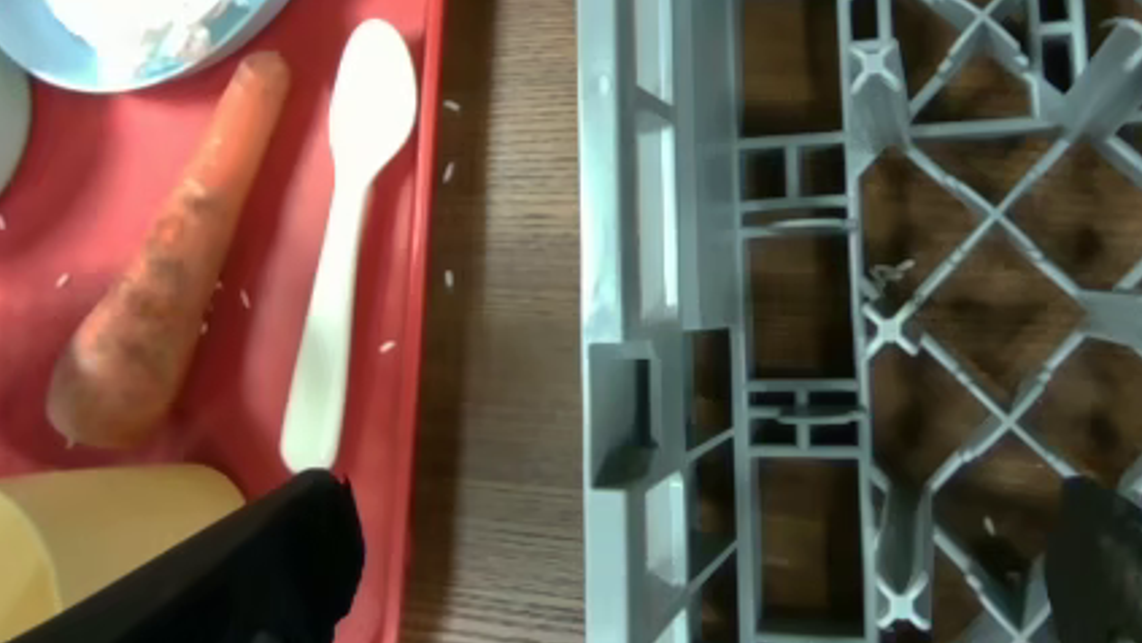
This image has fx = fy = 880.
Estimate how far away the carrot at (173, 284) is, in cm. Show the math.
Actual span ≈ 13.2 cm
Opposite edges: (78, 442), (283, 105)
Span in the image = √((283 - 78)² + (442 - 105)²) = 394 px
Depth = focal length · actual span / span in the image = 880 · 13.2 / 394 = 29.5 cm
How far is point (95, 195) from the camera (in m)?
0.344
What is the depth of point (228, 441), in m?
0.317
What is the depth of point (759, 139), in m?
0.262
